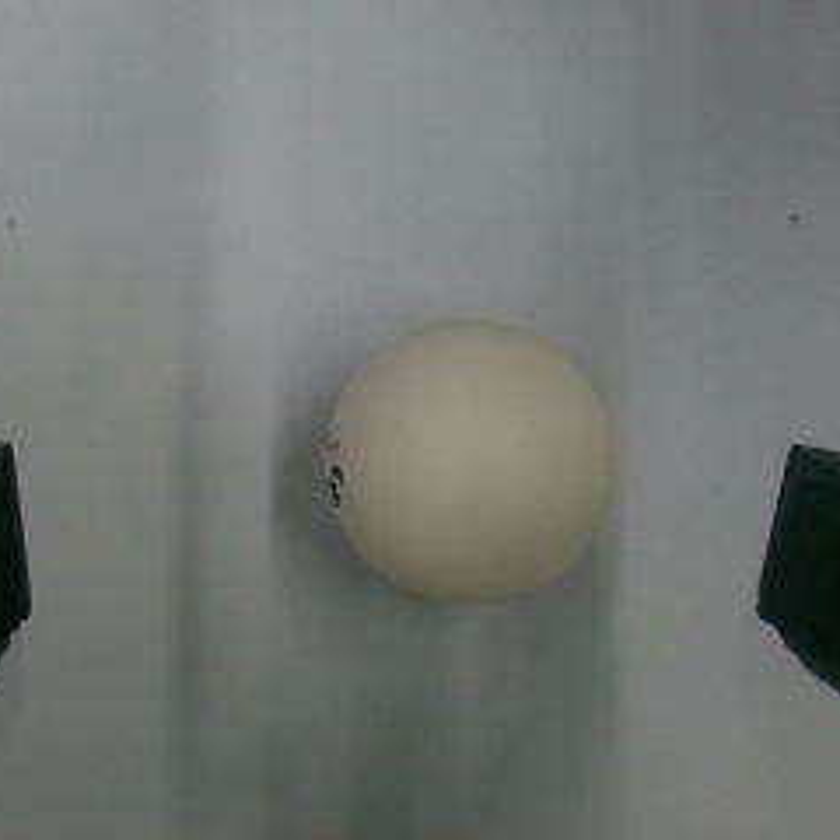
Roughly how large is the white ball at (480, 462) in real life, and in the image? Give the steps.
Real size ≈ 3.8 cm
Endpoints: (327, 462), (610, 462)
Apparent size = 610 − 327 = 283 px
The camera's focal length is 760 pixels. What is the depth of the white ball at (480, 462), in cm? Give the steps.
Distance = focal length × real size ÷ apparent size = 760 × 3.8 ÷ 283 = 10.2 cm
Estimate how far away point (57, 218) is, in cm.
13.6
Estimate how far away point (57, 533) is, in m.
0.135
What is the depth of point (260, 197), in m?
0.134
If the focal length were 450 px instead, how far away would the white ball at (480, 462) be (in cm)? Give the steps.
Distance = focal length × real size ÷ apparent size = 450 × 3.8 ÷ 283 = 6.0 cm
